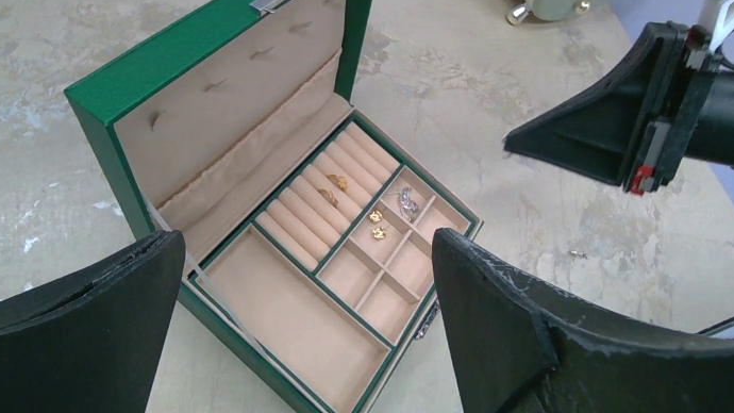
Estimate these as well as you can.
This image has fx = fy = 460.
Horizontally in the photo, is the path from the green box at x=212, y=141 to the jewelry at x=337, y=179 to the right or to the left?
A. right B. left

A

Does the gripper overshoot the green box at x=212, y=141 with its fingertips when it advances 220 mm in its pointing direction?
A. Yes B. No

A

